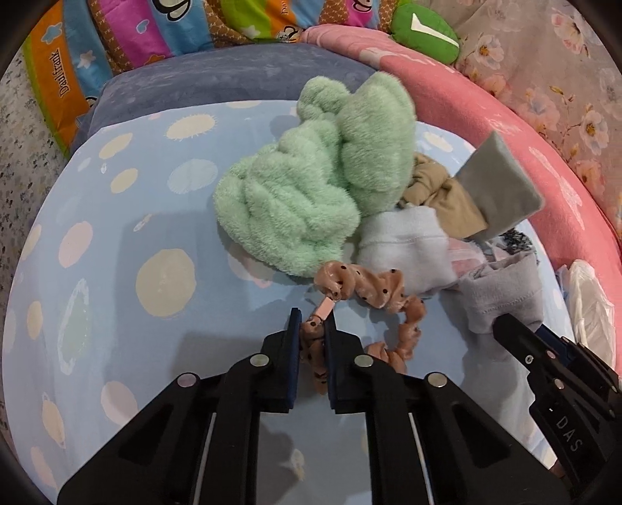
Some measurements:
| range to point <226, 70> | 0.345 metres |
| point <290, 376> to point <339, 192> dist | 0.092 metres |
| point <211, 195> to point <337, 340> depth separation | 0.079 metres |
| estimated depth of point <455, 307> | 0.150 metres |
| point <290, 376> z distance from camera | 0.073 metres |
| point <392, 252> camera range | 0.130 metres |
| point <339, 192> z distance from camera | 0.124 metres |
